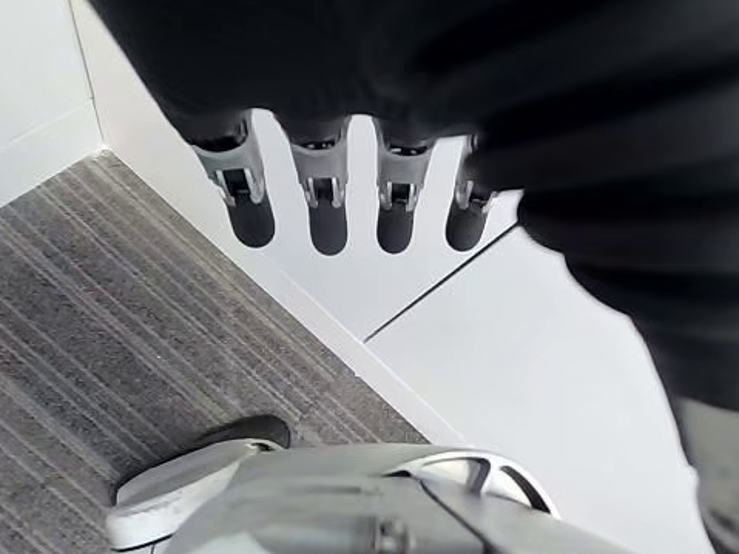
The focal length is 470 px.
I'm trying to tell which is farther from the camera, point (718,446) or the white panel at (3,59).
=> the white panel at (3,59)
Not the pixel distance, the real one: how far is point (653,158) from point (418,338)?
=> 43.6 centimeters
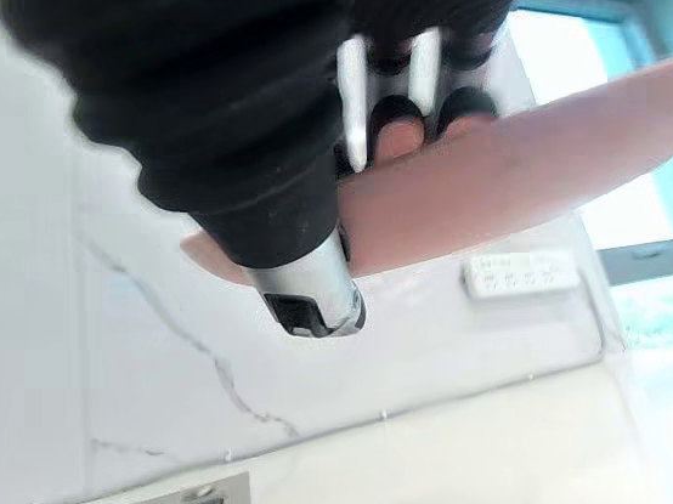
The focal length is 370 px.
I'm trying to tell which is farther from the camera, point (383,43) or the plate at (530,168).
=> point (383,43)
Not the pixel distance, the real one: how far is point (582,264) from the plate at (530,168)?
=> 70.4 centimeters
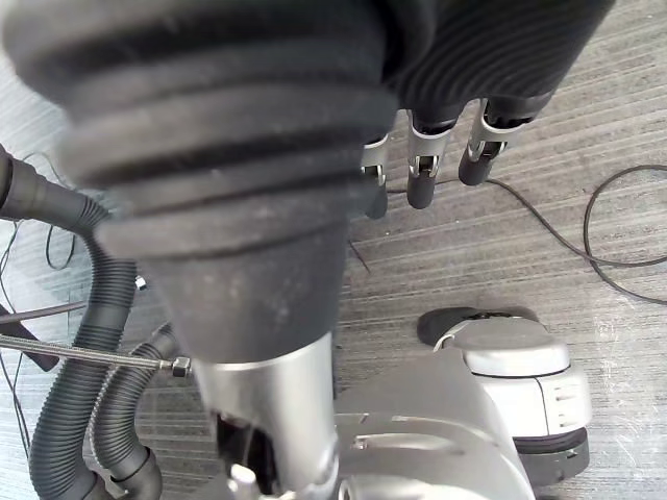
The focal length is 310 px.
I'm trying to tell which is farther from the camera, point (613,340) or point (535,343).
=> point (613,340)
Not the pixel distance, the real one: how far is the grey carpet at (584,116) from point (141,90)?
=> 72.0 centimeters
